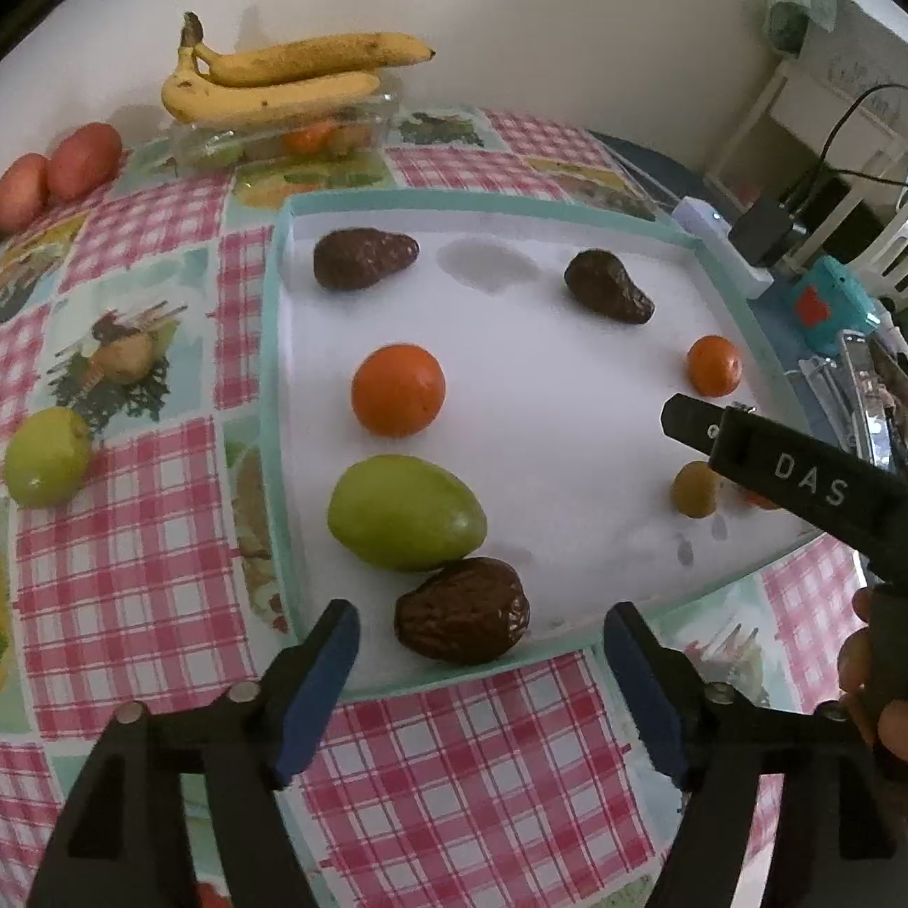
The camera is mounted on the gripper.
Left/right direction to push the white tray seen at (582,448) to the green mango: left.
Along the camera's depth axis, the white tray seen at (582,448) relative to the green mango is farther.
